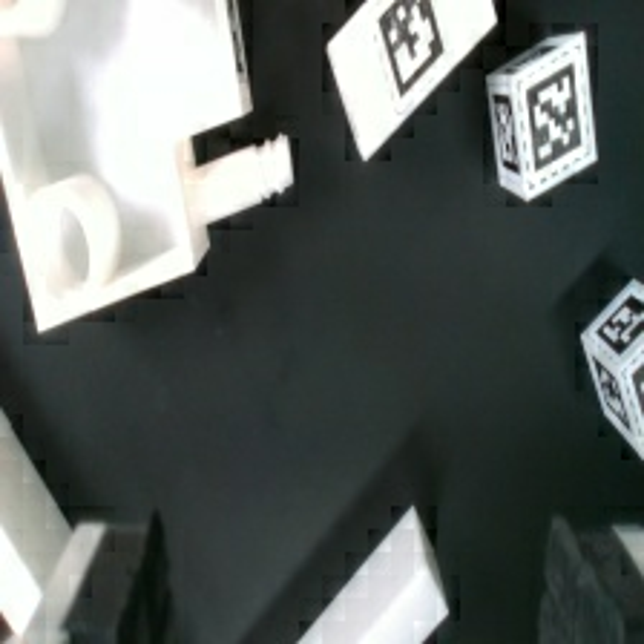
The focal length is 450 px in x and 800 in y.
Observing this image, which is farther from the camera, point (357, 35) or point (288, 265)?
point (288, 265)

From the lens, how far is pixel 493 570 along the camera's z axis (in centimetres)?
25.8

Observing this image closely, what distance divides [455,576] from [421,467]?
0.145 feet

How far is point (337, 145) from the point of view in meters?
0.22

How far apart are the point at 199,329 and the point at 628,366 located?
203mm

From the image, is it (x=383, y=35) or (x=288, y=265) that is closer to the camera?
(x=383, y=35)

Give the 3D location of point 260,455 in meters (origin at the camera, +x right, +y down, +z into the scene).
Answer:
(-0.036, 0.042, 0.244)

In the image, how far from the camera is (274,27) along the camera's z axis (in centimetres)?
20.9

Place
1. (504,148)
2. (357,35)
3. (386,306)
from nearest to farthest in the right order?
(357,35) < (504,148) < (386,306)

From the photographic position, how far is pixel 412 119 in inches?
8.55

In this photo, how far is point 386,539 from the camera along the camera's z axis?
0.828 ft

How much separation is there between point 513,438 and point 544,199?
7.3 cm

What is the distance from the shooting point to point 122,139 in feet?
0.70

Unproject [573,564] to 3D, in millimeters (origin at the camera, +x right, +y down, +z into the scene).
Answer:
(42, 24, 77)

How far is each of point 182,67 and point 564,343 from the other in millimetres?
205

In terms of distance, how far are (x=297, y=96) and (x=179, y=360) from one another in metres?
0.10

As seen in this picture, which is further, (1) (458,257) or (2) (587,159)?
(1) (458,257)

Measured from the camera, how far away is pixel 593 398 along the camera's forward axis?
9.54 inches

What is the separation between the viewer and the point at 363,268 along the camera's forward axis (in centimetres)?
22.8

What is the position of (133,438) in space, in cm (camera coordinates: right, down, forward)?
(-10.2, 3.6, 24.0)

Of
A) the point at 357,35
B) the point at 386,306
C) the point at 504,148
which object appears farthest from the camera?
the point at 386,306

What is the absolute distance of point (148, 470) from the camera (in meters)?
0.24
